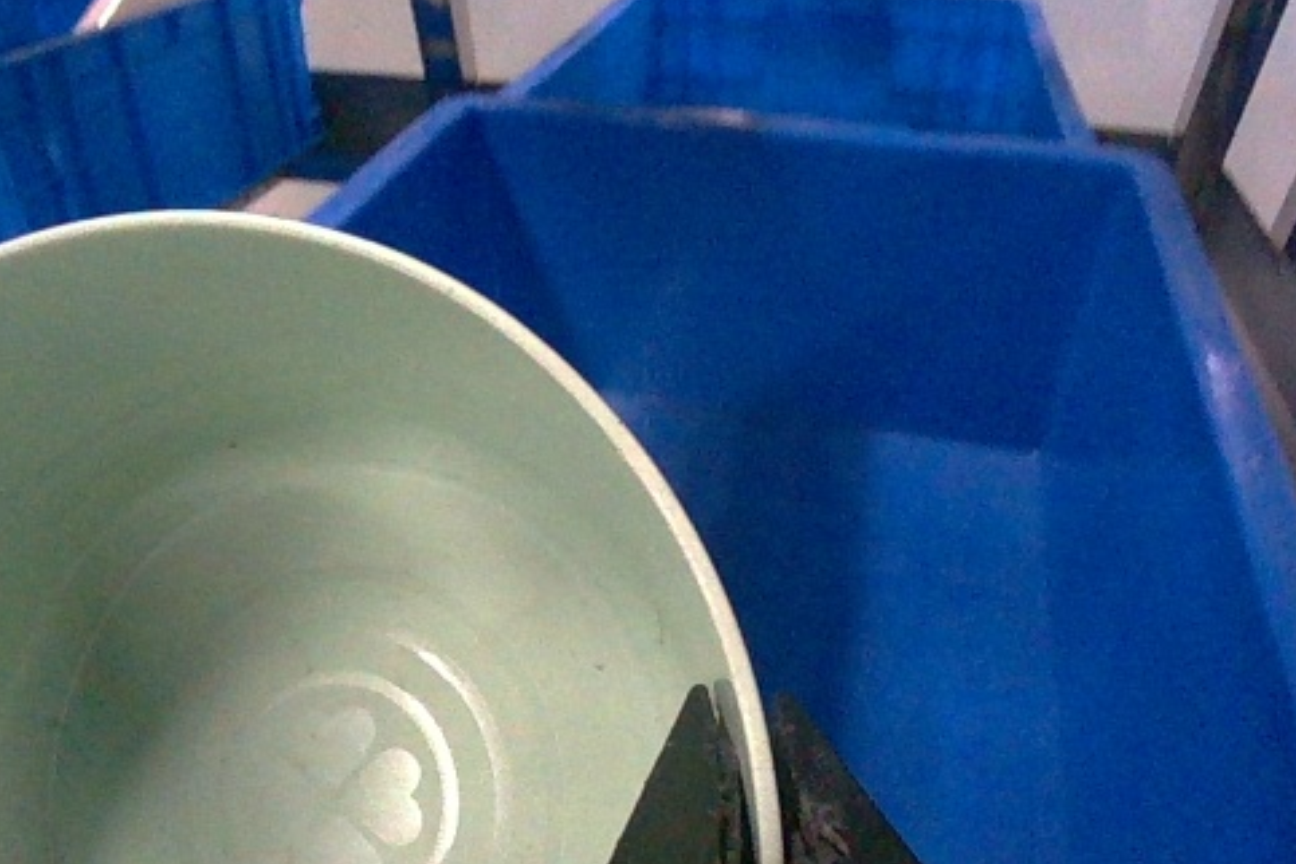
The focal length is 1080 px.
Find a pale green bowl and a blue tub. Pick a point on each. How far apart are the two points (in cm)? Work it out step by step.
Pale green bowl: at (242, 629), depth ≈ 13.6 cm
Blue tub: at (910, 60), depth ≈ 91.5 cm
Offset across the image ≈ 46.7 cm
Depth offset = 91.5 - 13.6 = 77.9 cm
Straight-line distance = √(offset across the image² + depth offset²) = √(46.7² + 77.9²) = 90.8 cm
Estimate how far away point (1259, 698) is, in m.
0.264
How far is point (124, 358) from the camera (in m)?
0.115
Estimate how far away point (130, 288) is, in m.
0.106
